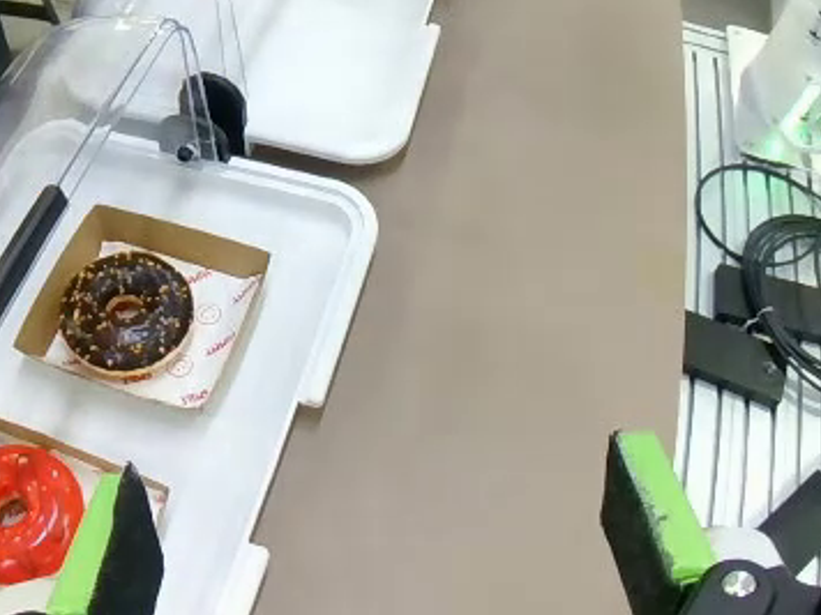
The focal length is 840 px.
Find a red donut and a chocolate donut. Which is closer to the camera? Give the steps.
Red donut: at (14, 503), depth ≈ 47.8 cm
Chocolate donut: at (127, 305), depth ≈ 55.9 cm
Comparison: 47.8 < 55.9
Closer: red donut
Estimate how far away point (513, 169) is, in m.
0.671
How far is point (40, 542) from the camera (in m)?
0.453
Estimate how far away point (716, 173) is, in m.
0.856
